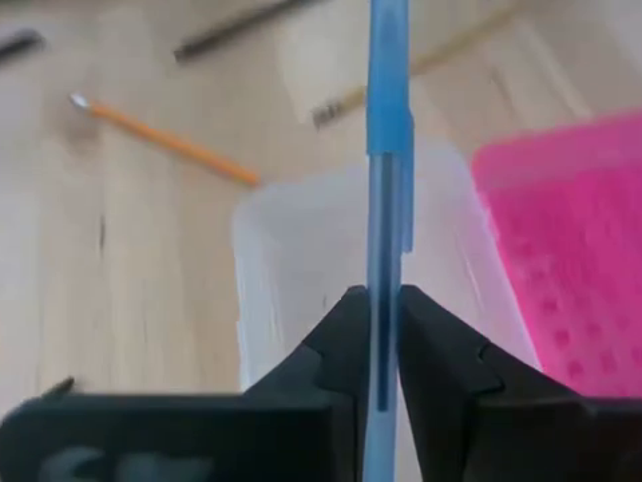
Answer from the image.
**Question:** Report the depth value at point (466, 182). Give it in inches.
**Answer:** About 10.5 inches.

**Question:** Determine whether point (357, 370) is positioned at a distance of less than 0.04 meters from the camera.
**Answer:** No.

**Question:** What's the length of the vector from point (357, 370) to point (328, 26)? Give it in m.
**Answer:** About 0.337 meters.

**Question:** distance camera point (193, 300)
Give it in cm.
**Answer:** About 26.2 centimeters.

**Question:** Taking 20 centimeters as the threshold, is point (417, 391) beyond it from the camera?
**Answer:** No.

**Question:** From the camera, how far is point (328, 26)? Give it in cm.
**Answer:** About 34.4 centimeters.

